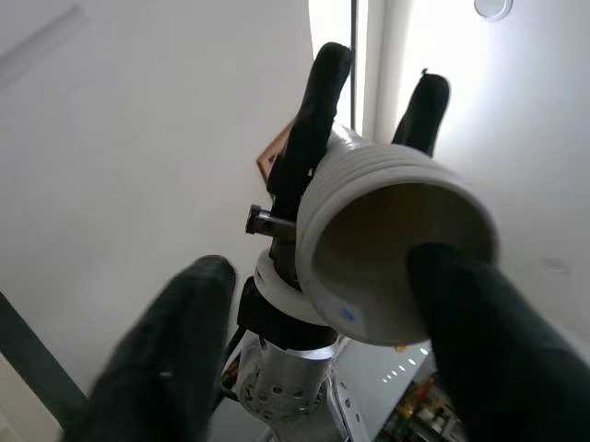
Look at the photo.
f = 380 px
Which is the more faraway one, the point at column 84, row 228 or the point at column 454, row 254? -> Seen from the camera, of the point at column 84, row 228 and the point at column 454, row 254 the further one is the point at column 84, row 228.
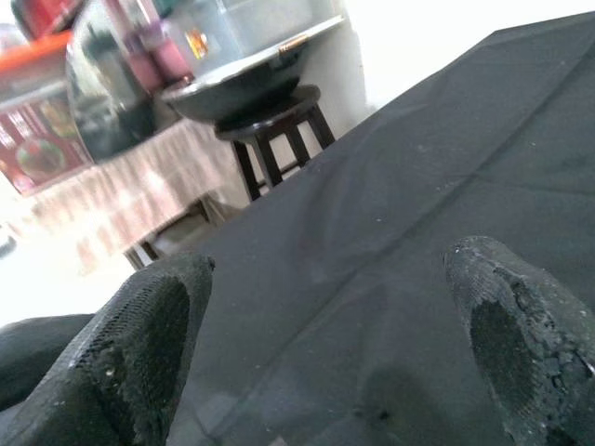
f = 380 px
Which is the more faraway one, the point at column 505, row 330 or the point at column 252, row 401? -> Seen from the camera, of the point at column 505, row 330 and the point at column 252, row 401 the further one is the point at column 252, row 401.
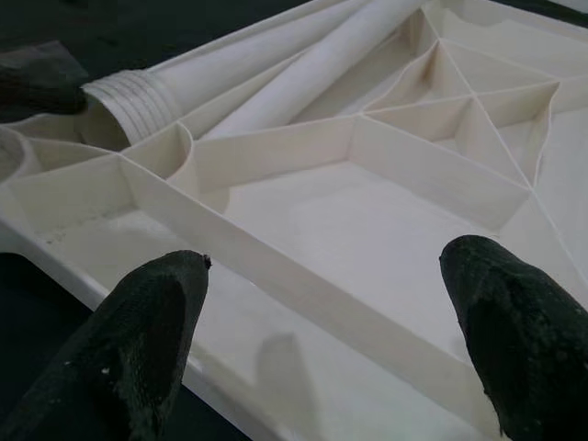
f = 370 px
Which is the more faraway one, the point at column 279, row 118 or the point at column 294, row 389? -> Seen from the camera, of the point at column 279, row 118 and the point at column 294, row 389 the further one is the point at column 279, row 118.
